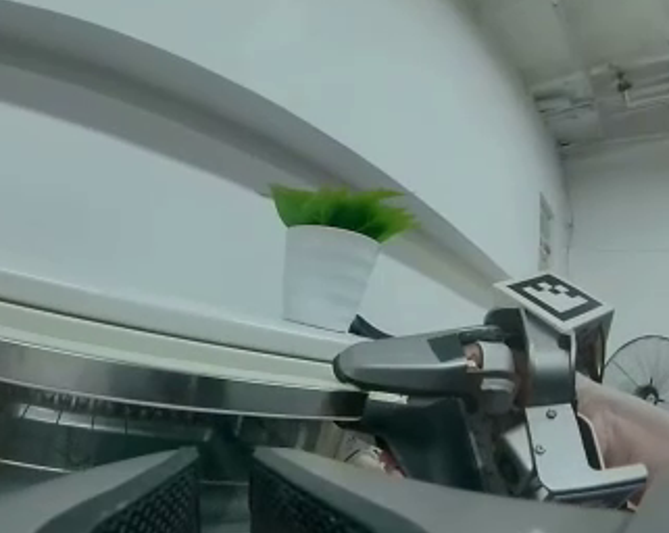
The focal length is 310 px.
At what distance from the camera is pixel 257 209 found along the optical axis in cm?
81.8

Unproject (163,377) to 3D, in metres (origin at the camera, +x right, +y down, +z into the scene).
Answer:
(-0.078, 0.053, 0.125)

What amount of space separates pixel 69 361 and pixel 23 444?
0.817ft

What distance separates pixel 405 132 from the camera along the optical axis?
1.045 m

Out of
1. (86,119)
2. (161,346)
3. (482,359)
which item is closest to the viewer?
(161,346)

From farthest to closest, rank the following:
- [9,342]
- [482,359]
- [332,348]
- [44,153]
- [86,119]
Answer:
[86,119], [44,153], [332,348], [482,359], [9,342]

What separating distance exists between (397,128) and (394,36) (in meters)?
0.410

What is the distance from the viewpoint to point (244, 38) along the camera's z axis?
0.654 metres

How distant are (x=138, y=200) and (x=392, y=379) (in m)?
0.662

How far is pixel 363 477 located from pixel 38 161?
77.0cm

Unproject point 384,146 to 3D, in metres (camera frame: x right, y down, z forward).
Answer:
(0.157, -0.352, 0.957)

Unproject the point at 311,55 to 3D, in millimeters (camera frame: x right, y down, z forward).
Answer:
(-29, -567, 792)

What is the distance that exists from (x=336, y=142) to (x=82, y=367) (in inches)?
32.49

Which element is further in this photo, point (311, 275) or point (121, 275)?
point (121, 275)

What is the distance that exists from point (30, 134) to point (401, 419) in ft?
2.653

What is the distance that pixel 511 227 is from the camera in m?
1.710

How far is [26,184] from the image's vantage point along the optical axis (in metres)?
0.435

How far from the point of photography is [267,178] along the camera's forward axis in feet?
2.776

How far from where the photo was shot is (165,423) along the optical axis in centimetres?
34.5

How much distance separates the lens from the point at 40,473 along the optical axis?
4.52 inches

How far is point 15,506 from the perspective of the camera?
3.4 cm

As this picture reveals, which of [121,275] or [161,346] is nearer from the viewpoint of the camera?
[161,346]

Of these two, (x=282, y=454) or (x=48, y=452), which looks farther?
(x=48, y=452)
